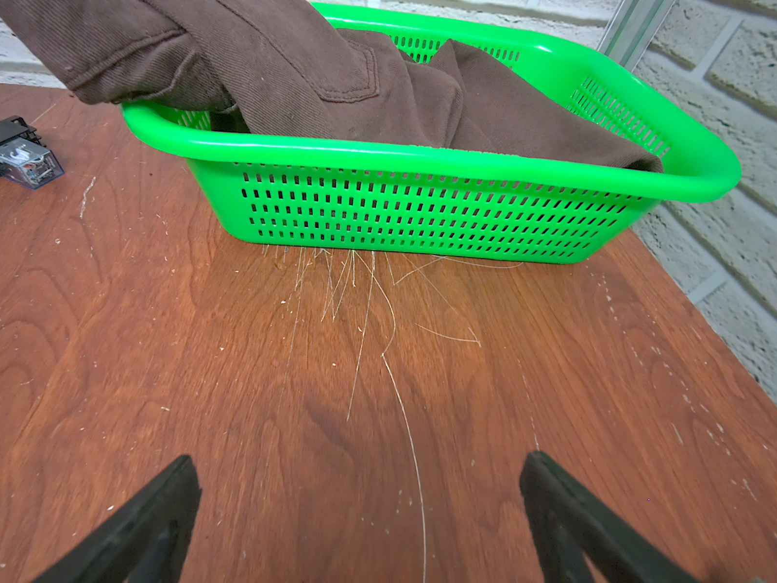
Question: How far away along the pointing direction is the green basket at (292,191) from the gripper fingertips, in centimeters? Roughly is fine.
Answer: 14

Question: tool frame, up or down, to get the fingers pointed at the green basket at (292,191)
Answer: up

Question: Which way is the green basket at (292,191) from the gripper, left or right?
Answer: left

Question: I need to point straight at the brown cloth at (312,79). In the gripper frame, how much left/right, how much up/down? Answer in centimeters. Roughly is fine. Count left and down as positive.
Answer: +3, -10

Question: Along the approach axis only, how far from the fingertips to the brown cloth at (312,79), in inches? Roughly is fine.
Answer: 7

